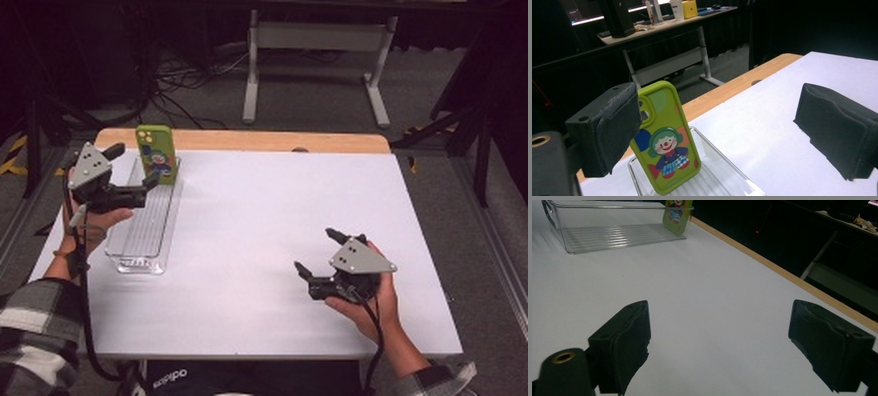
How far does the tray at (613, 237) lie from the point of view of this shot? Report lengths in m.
0.343 m.
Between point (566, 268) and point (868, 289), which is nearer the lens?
Point (566, 268).
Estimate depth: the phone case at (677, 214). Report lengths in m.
0.412 m.
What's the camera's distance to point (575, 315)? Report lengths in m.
0.199 m.
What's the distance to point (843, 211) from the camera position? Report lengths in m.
0.971 m.
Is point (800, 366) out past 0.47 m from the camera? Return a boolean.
False
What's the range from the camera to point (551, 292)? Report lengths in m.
0.214 m.
